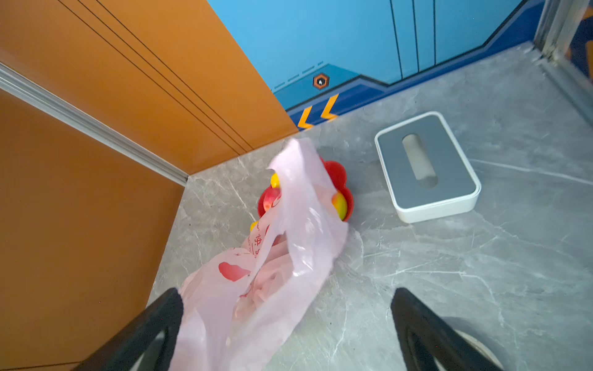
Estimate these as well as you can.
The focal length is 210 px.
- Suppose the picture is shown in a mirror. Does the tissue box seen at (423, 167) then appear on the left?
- Yes
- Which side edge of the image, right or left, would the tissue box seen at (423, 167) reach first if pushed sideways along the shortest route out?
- Right
